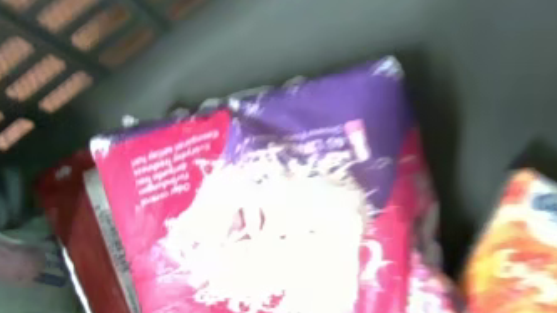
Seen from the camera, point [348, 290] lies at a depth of 20.0 cm.
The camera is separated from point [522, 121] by 25.0 cm.
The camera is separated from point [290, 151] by 20.6 cm.
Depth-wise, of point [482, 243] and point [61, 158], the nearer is point [482, 243].
